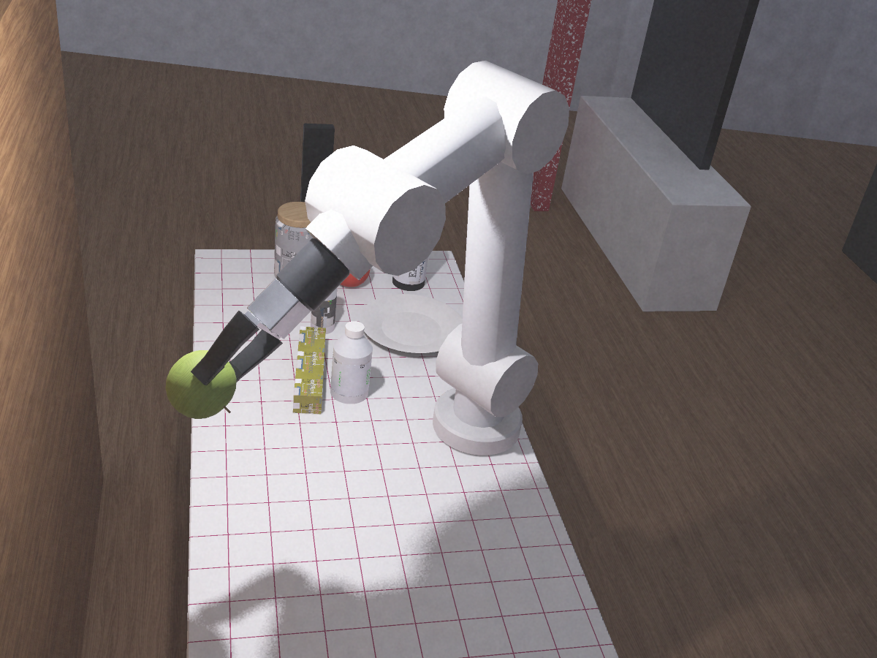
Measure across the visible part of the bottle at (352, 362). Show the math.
Actual size ≈ 6.1 cm
Endpoints: (332, 360), (370, 364)
Size in pixels = sqrt((370 - 332)^2 + (364 - 360)^2) = 38 px
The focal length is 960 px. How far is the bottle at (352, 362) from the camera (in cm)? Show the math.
Distance = focal length * actual size / size in pixels = 960 * 6.1 / 38 = 154.1 cm
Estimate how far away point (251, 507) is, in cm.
135.0
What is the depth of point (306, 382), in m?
1.539
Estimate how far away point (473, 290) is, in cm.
135.9
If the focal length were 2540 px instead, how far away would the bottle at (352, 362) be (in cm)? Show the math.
Distance = focal length * actual size / size in pixels = 2540 * 6.1 / 38 = 407.7 cm
